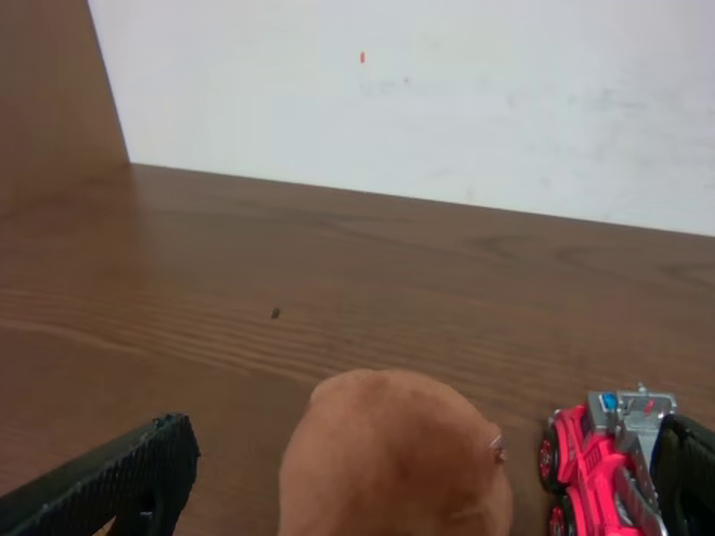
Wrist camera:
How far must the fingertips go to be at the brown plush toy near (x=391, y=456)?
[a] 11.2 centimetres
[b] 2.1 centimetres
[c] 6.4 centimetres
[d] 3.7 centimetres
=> a
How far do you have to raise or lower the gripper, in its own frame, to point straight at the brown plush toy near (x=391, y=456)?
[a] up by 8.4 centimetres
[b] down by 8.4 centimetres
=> b
